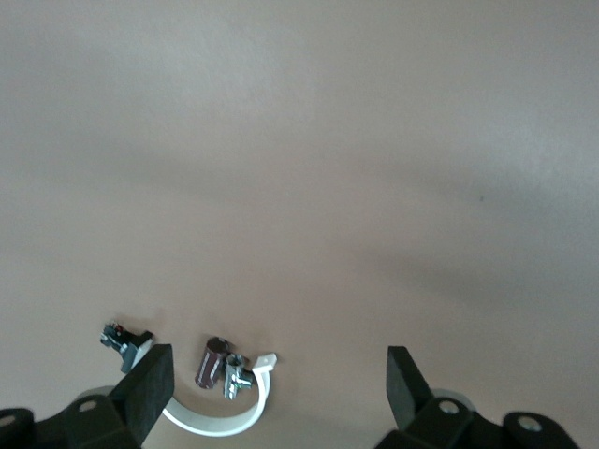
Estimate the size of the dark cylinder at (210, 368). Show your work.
Actual span ≈ 6.8 cm
Endpoints: (204, 388), (221, 338)
Apparent span = sqrt((221 - 204)^2 + (388 - 338)^2) = 53 px
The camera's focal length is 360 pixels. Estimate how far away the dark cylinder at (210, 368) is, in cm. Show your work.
Distance from the camera = focal length * actual span / apparent span = 360 * 6.8 / 53 = 46.2 cm
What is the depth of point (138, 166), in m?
0.413
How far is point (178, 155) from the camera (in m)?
0.403
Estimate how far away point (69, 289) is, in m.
0.474
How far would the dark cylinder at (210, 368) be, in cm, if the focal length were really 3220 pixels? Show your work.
Distance from the camera = focal length * actual span / apparent span = 3220 * 6.8 / 53 = 413.1 cm
